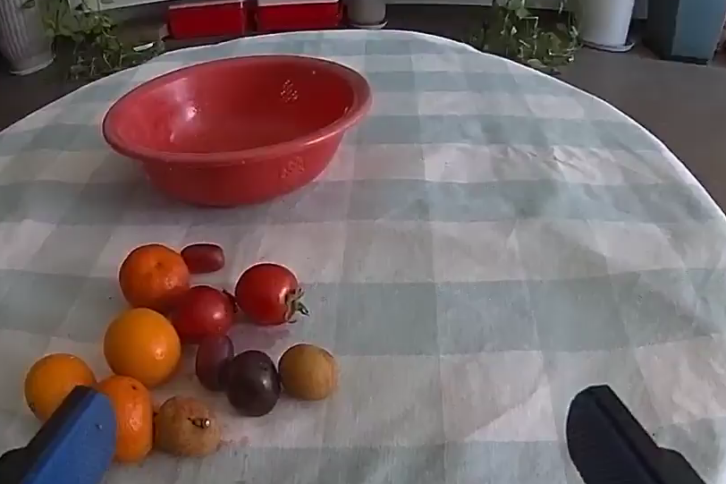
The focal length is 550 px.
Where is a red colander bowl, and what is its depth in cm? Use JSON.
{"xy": [236, 131], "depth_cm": 46.0}
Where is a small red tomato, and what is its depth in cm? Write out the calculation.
Position in the image: (271, 297)
Edges: (256, 265), (281, 323)
Span in the image = sqrt((281 - 256)**2 + (323 - 265)**2) = 63 px
True span ~ 3.3 cm
Distance from the camera = focal length * true span / span in the image = 550 * 3.3 / 63 = 28.8 cm
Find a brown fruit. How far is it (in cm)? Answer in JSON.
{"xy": [186, 430], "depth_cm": 21.5}
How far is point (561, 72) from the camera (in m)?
1.805
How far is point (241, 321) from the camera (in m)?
0.293
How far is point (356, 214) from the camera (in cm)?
36.4
